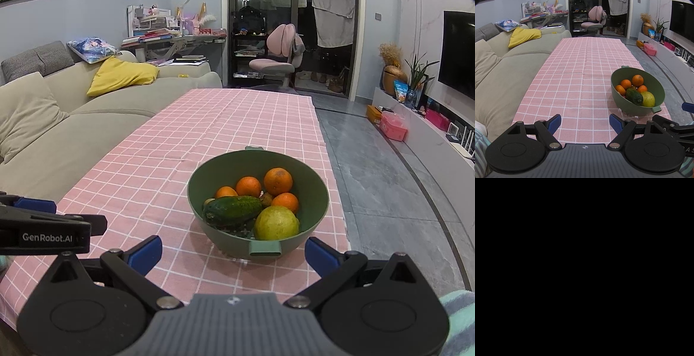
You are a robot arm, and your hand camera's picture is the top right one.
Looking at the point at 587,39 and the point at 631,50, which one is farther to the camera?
the point at 631,50

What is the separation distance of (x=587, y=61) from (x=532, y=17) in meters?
1.641

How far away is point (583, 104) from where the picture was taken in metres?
0.341

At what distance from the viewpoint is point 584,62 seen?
555 mm

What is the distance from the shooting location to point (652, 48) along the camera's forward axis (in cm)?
162.7

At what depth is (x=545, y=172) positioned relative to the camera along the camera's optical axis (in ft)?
0.117

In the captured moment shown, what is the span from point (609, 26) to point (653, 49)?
94.54 inches

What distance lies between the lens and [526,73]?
50.5cm

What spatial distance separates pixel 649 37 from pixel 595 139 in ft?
8.636

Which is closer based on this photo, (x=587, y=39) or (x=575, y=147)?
(x=575, y=147)

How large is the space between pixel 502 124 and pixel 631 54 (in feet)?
2.813

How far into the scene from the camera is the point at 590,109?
1.077ft

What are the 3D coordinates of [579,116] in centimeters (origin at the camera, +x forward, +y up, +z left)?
(30.6, -7.8, 1.9)

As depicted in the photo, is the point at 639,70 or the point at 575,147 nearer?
the point at 575,147

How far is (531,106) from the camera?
335 millimetres

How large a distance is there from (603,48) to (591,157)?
765 mm

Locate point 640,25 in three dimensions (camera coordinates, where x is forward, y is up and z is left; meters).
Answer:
(2.175, 1.921, -1.611)

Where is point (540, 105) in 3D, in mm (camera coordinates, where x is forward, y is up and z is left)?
(336, -52, 161)

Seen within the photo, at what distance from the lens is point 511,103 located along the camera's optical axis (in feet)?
1.146

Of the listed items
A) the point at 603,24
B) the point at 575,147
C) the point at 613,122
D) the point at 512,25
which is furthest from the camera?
the point at 603,24

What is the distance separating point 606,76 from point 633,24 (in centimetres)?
290.0

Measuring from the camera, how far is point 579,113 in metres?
0.315

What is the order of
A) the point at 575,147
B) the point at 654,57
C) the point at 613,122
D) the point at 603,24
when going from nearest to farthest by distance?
the point at 575,147 < the point at 613,122 < the point at 654,57 < the point at 603,24
